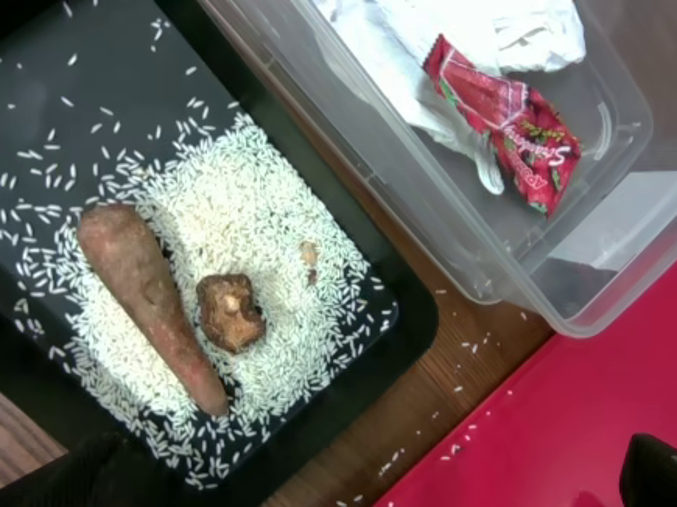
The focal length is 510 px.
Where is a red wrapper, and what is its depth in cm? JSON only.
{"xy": [501, 108], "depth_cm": 29.5}
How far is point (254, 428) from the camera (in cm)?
30.1
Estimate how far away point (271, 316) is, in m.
0.295
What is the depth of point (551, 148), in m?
0.325
